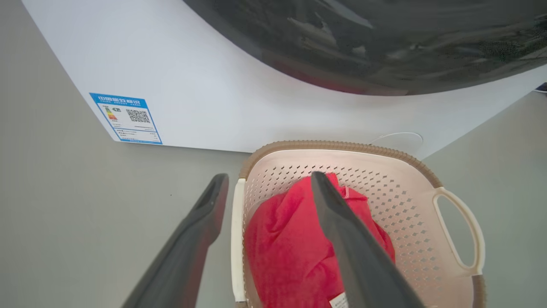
### what's the real distance point (x=67, y=238) to the washing machine at (x=213, y=85)
[meters]
~0.31 meters

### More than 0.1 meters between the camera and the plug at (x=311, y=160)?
no plug visible

